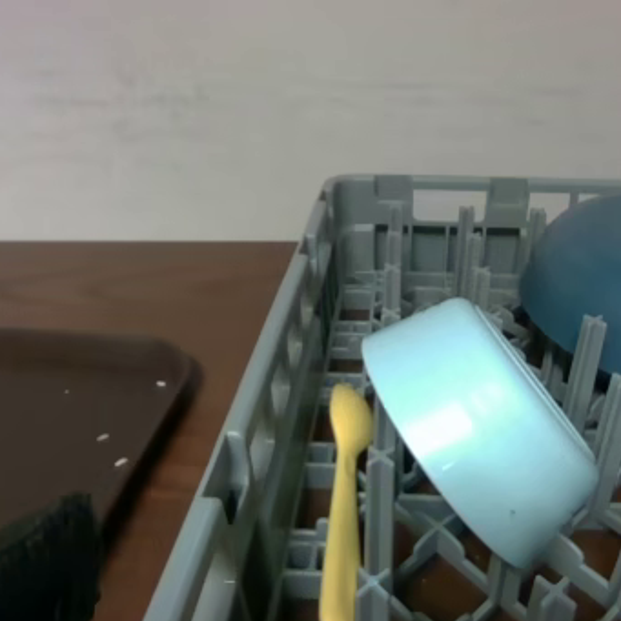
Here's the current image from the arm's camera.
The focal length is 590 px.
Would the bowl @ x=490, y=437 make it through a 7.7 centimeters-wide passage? Yes
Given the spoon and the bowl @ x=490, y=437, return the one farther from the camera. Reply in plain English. Of the spoon and the bowl @ x=490, y=437, the one sitting further away is the spoon.
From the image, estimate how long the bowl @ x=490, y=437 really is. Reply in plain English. Taking its longest dimension, the bowl @ x=490, y=437 measures about 10.0 centimeters.
